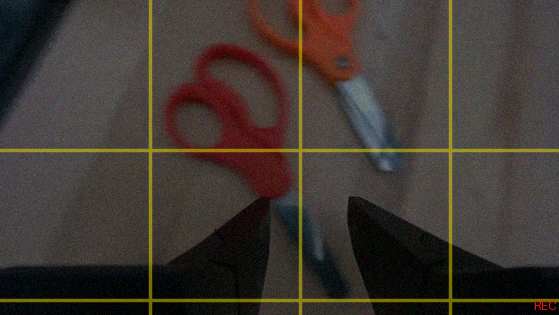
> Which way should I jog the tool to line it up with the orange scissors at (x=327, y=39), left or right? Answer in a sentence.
The orange scissors at (x=327, y=39) is positioned to the gripper's right.
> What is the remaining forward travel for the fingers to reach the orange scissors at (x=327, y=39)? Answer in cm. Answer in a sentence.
The along-axis distance from the fingertips to the orange scissors at (x=327, y=39) works out to 5.7 cm.
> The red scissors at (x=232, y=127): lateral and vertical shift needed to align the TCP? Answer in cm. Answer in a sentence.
For the TCP to aim directly at the red scissors at (x=232, y=127), the required in-plane correction is 3.2 cm left and 2.5 cm up.
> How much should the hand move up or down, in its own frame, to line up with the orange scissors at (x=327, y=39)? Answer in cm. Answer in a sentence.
In the tool frame, the up-or-down offset from the tool line to the orange scissors at (x=327, y=39) is 6.2 cm up.
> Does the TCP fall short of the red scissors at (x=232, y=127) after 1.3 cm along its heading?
Yep
